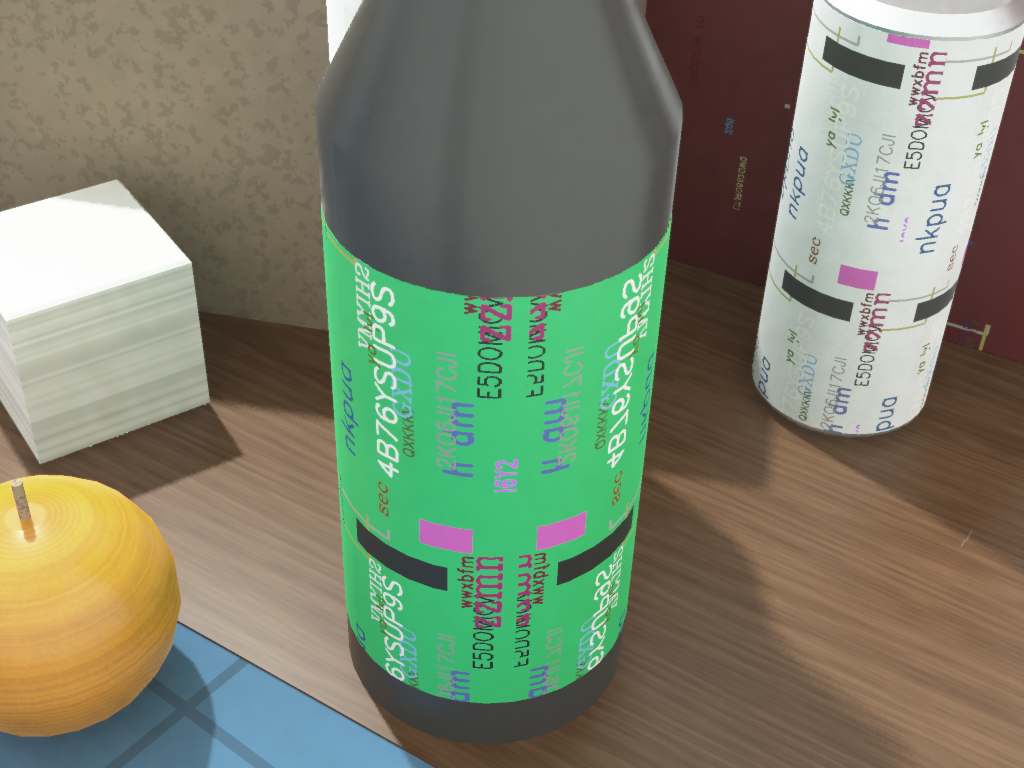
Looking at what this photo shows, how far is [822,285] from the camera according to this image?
396 mm

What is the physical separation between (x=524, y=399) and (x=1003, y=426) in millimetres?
218

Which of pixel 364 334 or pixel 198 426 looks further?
pixel 198 426

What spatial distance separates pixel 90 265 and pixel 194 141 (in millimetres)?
56

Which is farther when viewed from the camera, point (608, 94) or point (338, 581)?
point (338, 581)

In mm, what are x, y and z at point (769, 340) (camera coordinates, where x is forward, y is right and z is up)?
(424, 76, 13)

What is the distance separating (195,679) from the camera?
0.351m

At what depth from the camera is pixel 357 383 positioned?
11.28 inches

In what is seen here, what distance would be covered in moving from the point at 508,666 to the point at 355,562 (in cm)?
4.1

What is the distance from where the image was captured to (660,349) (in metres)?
0.460

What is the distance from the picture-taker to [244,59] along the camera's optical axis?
1.338 feet

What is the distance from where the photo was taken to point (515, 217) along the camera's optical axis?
248mm

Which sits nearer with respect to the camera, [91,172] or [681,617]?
[681,617]

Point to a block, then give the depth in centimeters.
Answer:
(94, 321), 39.2 centimeters

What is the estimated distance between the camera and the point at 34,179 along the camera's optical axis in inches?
17.70

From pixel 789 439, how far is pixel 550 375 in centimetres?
17.4

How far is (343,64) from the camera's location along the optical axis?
258mm

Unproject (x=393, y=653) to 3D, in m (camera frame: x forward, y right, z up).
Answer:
(0.329, -0.027, -0.062)
